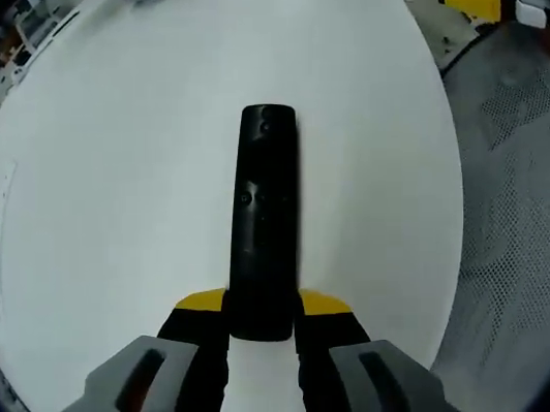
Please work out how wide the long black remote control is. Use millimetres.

36 mm

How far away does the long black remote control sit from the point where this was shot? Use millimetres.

105 mm

